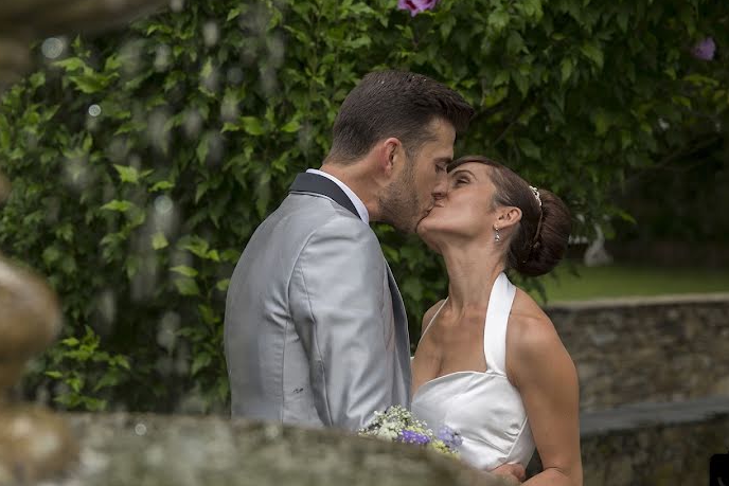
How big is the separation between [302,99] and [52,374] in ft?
4.59

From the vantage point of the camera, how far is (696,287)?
23738 millimetres

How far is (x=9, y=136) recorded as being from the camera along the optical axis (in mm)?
4921

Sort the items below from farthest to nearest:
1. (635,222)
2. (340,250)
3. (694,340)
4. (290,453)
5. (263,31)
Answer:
1. (694,340)
2. (635,222)
3. (263,31)
4. (340,250)
5. (290,453)

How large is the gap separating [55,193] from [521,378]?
202cm

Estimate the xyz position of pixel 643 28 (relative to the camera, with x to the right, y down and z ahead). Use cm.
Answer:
(118, -91, 537)

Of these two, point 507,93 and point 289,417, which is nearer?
point 289,417

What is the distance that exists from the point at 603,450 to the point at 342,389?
5.61 meters

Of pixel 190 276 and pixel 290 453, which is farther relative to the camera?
pixel 190 276

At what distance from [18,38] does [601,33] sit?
3925 millimetres

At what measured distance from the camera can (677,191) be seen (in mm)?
30503

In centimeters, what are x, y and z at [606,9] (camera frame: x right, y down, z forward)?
(97, -93, 508)

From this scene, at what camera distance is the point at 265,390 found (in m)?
3.21

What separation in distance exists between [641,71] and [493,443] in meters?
2.17

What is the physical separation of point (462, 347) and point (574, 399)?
47 cm

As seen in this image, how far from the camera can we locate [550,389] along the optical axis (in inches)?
153

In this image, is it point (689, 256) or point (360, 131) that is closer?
point (360, 131)

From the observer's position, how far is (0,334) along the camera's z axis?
53.2 inches

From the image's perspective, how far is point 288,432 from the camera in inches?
62.9

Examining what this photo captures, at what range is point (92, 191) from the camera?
15.9 feet

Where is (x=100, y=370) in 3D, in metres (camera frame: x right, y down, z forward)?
(-1.03, 0.49, 4.96)

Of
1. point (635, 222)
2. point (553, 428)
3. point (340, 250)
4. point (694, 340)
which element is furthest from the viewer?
point (694, 340)

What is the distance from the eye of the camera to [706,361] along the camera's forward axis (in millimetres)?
11610
